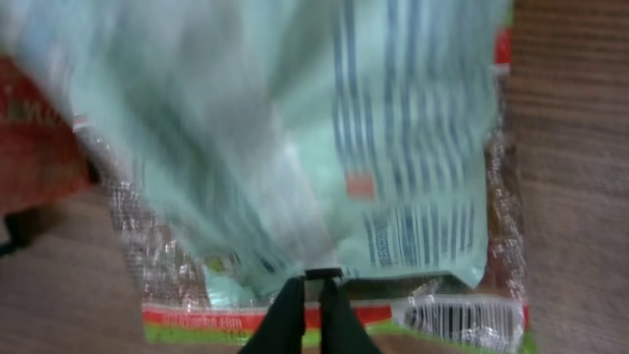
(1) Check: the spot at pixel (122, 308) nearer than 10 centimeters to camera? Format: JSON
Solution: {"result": false}
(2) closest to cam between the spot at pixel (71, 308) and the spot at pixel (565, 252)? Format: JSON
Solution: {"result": "spot at pixel (565, 252)"}
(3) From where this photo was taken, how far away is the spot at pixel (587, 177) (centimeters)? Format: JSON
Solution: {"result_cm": 9.6}
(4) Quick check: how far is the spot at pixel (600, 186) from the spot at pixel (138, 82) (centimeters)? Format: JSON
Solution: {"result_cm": 14.0}
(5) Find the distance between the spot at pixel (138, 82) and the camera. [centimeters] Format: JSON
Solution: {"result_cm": 9.0}
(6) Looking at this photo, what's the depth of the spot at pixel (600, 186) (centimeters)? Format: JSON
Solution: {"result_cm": 9.6}
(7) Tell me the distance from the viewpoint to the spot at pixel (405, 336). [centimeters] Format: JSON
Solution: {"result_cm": 12.0}
